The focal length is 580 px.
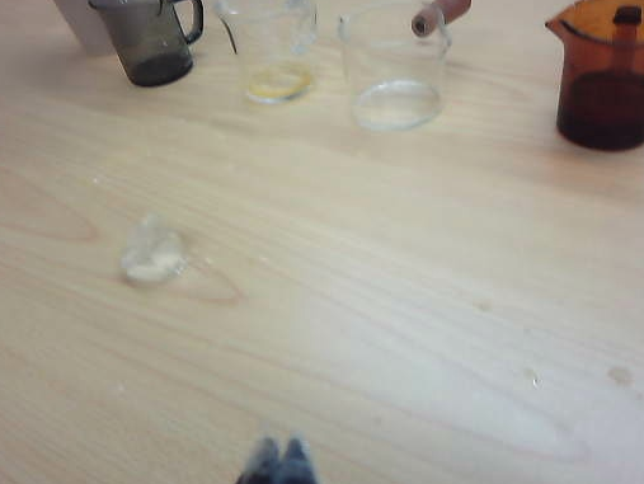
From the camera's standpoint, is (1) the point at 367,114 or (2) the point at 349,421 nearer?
(2) the point at 349,421

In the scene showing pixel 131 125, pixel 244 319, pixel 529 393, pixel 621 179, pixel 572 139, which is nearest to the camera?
pixel 529 393

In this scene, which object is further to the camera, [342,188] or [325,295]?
[342,188]

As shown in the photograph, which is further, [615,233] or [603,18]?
[603,18]

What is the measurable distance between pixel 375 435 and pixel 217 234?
0.138 metres

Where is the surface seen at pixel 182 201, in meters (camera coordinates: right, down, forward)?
(-0.078, -0.023, 0.326)

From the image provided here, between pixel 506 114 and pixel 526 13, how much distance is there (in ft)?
0.445

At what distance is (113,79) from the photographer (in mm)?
450

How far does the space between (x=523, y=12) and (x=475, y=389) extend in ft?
1.060

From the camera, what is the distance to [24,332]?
273 millimetres

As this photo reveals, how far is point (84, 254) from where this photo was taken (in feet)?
1.005

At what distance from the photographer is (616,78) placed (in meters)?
0.268

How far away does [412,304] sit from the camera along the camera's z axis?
0.813 feet

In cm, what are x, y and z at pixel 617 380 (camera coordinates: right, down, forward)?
(10.7, 5.0, 20.8)

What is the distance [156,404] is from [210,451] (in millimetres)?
33

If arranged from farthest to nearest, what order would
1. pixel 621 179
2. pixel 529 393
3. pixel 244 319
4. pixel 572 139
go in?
pixel 572 139
pixel 621 179
pixel 244 319
pixel 529 393

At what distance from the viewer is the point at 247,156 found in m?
0.347

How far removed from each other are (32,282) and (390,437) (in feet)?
0.651

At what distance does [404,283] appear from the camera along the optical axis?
0.257 metres

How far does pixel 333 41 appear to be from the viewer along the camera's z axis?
0.442 m

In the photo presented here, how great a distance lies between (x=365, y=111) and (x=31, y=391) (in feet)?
0.779

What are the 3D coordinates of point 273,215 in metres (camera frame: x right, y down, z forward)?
(-0.025, -0.014, 0.304)

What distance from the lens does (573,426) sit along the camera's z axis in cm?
19.9
